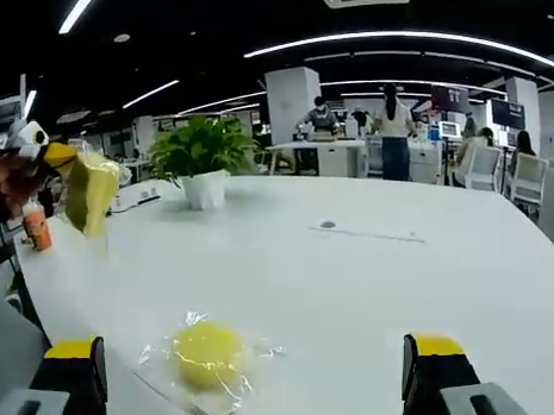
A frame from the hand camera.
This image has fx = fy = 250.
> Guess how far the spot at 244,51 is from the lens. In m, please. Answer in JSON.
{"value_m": 3.92}
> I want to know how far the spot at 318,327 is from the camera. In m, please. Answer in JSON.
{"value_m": 0.30}
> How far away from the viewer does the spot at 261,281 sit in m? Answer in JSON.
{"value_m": 0.41}
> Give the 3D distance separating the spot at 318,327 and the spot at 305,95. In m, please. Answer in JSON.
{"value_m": 5.74}
